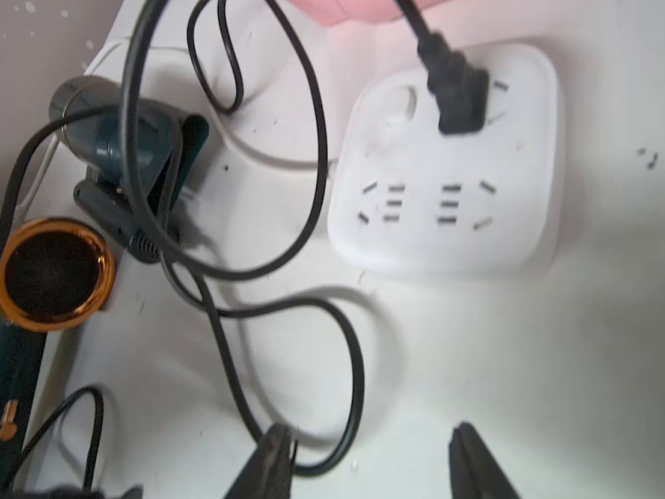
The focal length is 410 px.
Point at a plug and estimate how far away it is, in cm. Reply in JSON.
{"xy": [458, 83], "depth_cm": 15.3}
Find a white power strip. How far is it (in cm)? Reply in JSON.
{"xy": [442, 206], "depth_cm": 16.3}
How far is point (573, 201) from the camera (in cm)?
16.6
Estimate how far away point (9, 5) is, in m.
0.480
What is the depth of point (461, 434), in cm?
8.9
